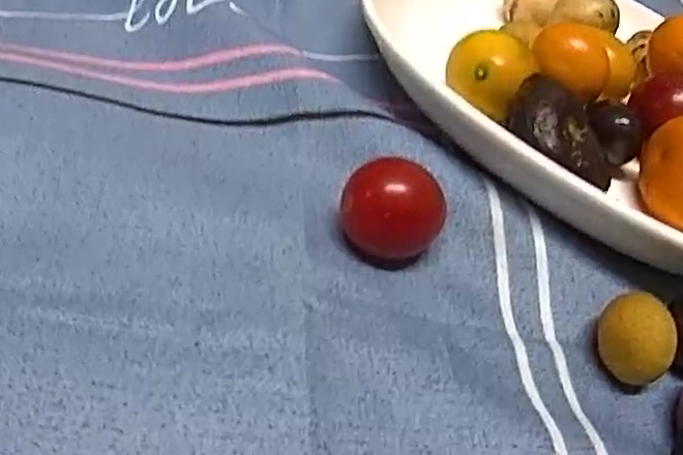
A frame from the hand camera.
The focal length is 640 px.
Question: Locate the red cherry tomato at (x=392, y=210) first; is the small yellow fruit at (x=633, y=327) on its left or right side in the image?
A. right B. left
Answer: A.

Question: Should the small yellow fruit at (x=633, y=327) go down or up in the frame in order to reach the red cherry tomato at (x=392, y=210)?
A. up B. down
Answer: A.

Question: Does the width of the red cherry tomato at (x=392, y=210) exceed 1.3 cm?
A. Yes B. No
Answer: A.

